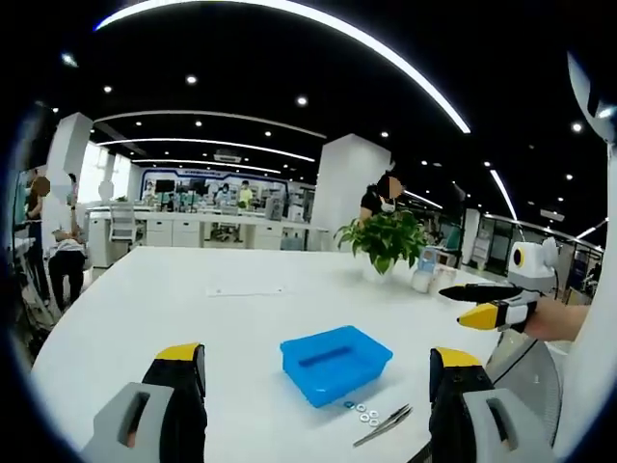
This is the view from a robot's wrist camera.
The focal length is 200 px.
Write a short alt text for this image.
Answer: Wide-angle view of a white table with a blue plastic tray, tweezers and small metal rings in a bright open workspace.
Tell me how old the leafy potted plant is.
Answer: The photo can't show the plant's age, so I can't tell.
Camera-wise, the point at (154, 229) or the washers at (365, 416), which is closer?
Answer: The washers at (365, 416) sits closer.
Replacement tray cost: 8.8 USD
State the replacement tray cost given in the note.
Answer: The replacement tray cost is 8.8 USD.
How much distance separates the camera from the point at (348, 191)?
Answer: Looks like 3.03m.
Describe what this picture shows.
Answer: A fisheye view over a white table shows a blue tray, small rings, tweezers and a green potted plant, with yellow-tipped grippers in the foreground and people in an office-like room behind.
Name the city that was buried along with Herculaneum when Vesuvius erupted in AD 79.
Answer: Pompeii was buried along with Herculaneum in that eruption.
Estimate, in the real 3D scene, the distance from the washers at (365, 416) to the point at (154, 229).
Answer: Best guess: 2.78m.
